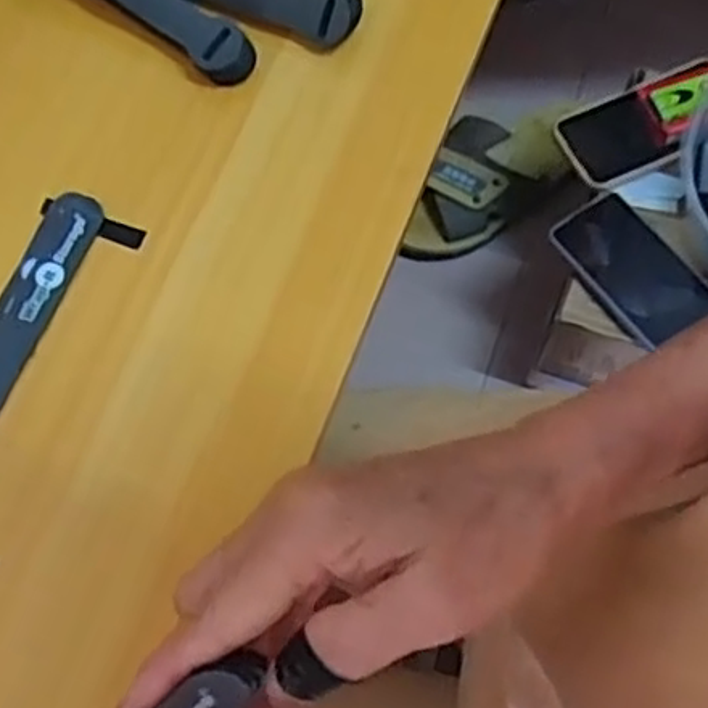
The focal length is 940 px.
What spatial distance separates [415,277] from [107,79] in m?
0.53

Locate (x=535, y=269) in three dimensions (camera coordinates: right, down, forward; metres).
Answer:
(0.190, -0.089, 0.999)

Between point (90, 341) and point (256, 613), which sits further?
point (90, 341)

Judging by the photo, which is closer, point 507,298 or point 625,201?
point 625,201

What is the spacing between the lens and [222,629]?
254 millimetres

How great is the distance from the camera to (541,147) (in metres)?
1.00

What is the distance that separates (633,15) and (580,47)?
72 mm

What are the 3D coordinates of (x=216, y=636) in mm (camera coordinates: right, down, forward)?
(-37, 76, 254)

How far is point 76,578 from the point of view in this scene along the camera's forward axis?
0.39m

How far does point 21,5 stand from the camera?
52.8cm

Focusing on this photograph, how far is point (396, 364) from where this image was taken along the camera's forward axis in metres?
0.94

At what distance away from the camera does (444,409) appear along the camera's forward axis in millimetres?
510

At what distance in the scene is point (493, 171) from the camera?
959mm

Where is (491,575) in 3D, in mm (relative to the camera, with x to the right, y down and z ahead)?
(36, 58, 251)

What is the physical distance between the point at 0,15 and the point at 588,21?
2.337 feet

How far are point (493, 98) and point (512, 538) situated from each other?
0.88 m

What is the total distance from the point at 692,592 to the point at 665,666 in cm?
2.3

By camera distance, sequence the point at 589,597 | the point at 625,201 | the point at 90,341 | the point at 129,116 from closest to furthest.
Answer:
the point at 589,597, the point at 90,341, the point at 129,116, the point at 625,201

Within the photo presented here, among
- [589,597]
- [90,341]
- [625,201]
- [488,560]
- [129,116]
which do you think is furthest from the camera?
[625,201]

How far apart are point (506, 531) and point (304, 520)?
54mm

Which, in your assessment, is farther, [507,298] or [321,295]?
[507,298]

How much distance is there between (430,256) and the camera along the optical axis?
0.99 m

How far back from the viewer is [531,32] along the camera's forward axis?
1.06 m
